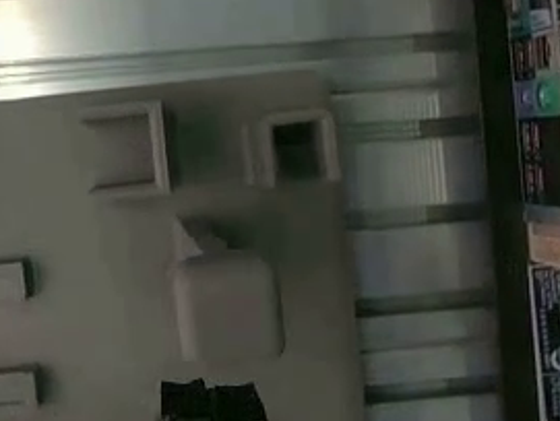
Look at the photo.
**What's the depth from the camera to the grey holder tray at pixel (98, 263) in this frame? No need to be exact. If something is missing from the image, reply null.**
approx. 36 cm

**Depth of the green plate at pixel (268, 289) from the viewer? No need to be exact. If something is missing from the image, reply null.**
null

